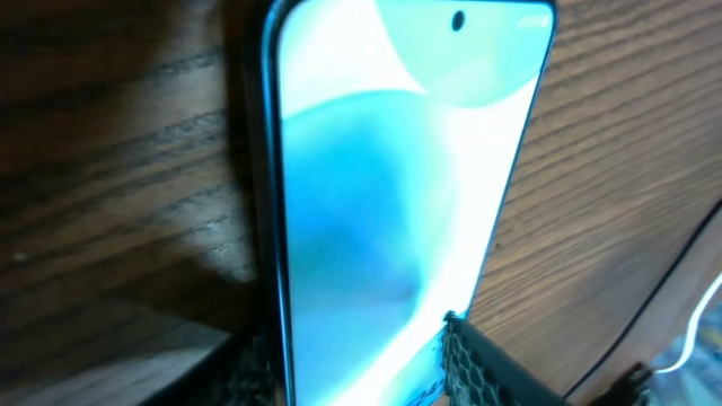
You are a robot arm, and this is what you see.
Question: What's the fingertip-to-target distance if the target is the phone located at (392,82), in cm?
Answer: 6.4

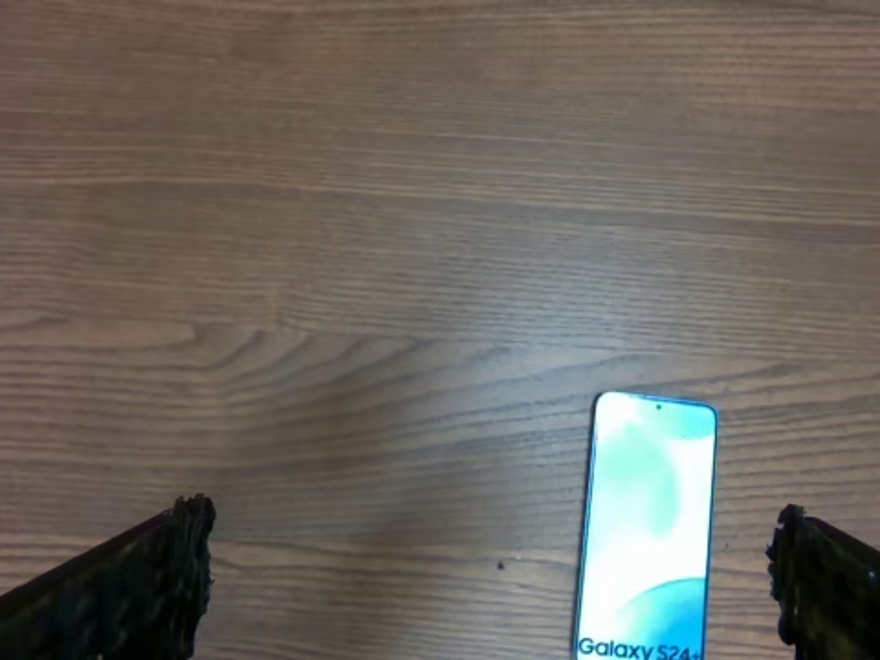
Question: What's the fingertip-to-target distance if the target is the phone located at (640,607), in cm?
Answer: 28.5

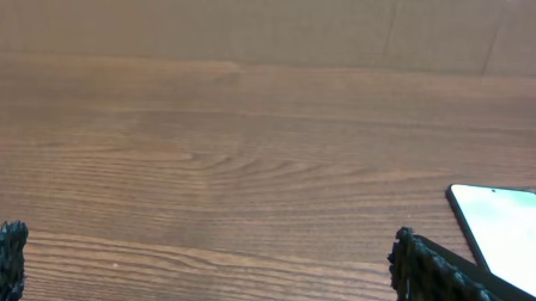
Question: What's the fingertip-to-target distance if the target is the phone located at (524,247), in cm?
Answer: 31.0

